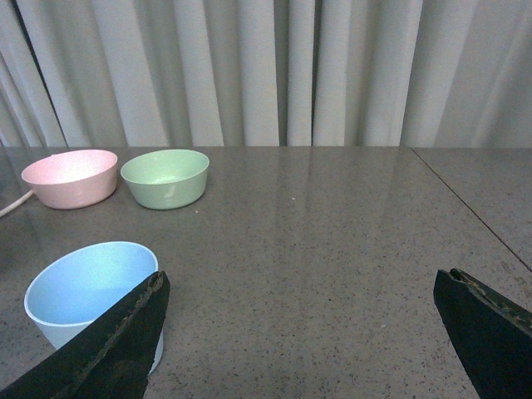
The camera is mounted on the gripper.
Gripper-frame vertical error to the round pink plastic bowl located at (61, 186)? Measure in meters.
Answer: 0.115 m down
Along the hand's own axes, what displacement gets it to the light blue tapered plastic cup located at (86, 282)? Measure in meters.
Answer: 0.137 m to the left, then 0.097 m down, then 0.099 m forward
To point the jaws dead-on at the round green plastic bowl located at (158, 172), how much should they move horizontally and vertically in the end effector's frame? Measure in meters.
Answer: 0.171 m to the left, then 0.139 m down
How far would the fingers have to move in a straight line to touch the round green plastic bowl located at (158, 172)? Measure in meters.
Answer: about 0.436 m
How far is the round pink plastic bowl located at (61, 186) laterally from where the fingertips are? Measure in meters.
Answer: 0.260 m to the left
